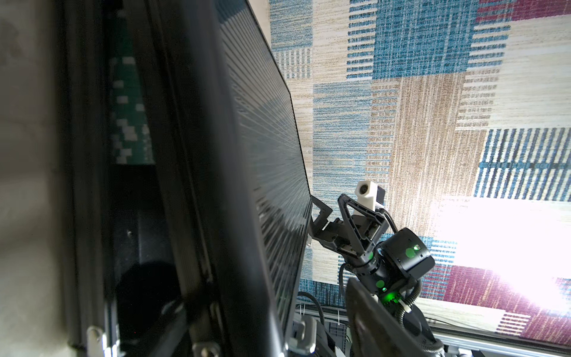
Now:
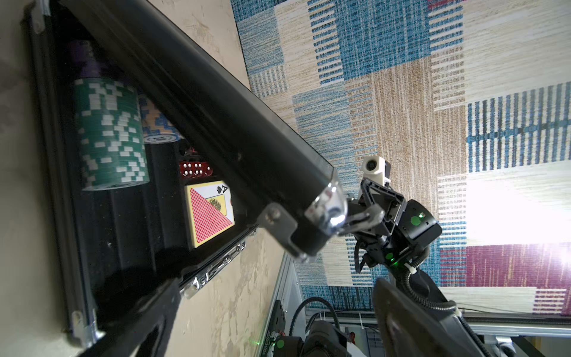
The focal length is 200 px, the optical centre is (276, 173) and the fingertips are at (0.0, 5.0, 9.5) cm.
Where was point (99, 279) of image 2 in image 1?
[116, 277]
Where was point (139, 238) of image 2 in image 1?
[161, 228]
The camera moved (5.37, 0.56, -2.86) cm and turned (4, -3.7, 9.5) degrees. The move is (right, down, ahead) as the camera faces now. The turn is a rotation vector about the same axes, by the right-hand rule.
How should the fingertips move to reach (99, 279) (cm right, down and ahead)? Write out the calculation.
Same point in image 1: (116, 277)
Lens distortion: small
Corrected for the turn = (116, 277) rotated by (-4, 3.7, -9.5) degrees = (150, 314)
Parallax in x = 150 − 99 = 51 px
Pixels from centre = 150 − 276 = -126 px
Depth = (focal length × move right − pixels from centre × move ahead) ÷ parallax = (200 × 5.37 − (-126) × (-2.86)) ÷ 51 = (1074 − 360.36) ÷ 51 = 713.64 ÷ 51 = 14.0 cm
Right of the camera ≈ -12.4 cm
Down from the camera ≈ 6.9 cm
Offset = (right, down, depth) − fingertips = (-12.4, 6.9, 14.0) − (0.0, 5.0, 9.5) = (-12.4, 1.9, 4.5) cm
If I closed now, would that point be between the fingertips? no
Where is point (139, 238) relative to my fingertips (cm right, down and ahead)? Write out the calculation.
Same point in image 1: (161, 228)
Lens distortion: small
Corrected for the turn = (161, 228) rotated by (-4, 3.7, -9.5) degrees = (187, 258)
Parallax in x = 187 − 139 = 48 px
Pixels from centre = 187 − 276 = -89 px
Depth = (focal length × move right − pixels from centre × move ahead) ÷ parallax = (200 × 5.37 − (-89) × (-2.86)) ÷ 48 = (1074 − 254.54) ÷ 48 = 819.46 ÷ 48 = 17.1 cm
Right of the camera ≈ -11.7 cm
Down from the camera ≈ 5.2 cm
Offset = (right, down, depth) − fingertips = (-11.7, 5.2, 17.1) − (0.0, 5.0, 9.5) = (-11.7, 0.2, 7.6) cm
If I closed now, would that point be between the fingertips? no
